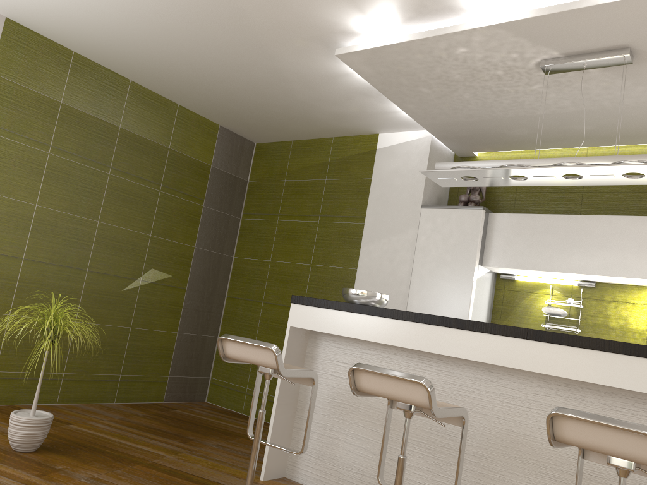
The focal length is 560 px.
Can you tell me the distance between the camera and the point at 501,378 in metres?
2.87

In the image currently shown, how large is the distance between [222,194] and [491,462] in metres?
3.80

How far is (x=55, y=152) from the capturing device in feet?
14.3

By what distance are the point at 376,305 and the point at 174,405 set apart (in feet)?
8.83

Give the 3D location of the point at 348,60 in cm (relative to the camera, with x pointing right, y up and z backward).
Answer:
(16, 117, -359)

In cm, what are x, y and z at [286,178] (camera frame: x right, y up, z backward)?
(-37, 65, -567)

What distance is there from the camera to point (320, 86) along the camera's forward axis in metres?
4.29

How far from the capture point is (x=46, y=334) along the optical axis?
10.0 feet

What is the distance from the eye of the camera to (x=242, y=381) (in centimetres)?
545

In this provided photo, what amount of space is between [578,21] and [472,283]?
2060 mm

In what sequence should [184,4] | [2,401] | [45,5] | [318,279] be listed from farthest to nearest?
1. [318,279]
2. [2,401]
3. [45,5]
4. [184,4]

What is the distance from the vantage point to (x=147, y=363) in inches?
201

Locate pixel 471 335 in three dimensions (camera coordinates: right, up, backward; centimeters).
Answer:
(74, -46, -281)

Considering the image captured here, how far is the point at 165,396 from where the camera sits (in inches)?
208

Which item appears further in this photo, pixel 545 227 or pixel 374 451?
pixel 545 227

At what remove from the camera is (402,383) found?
230cm

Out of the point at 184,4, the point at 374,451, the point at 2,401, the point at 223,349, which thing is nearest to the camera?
the point at 223,349

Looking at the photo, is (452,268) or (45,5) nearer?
(45,5)

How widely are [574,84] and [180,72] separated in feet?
9.53

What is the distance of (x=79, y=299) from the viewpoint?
14.9 feet

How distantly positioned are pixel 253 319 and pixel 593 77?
364 cm

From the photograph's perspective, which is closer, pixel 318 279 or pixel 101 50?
pixel 101 50

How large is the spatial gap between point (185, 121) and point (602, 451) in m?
4.49
